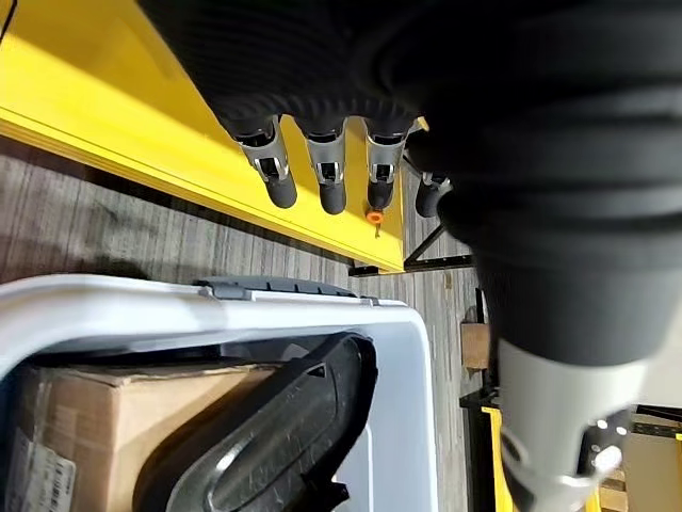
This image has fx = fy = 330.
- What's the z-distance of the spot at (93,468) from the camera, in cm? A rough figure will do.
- 19 cm
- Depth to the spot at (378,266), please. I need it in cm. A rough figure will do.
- 81 cm
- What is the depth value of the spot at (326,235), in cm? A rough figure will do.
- 64 cm
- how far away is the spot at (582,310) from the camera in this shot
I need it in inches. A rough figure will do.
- 2 in
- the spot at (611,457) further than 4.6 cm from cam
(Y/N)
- Y
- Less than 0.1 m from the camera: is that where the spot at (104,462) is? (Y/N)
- N
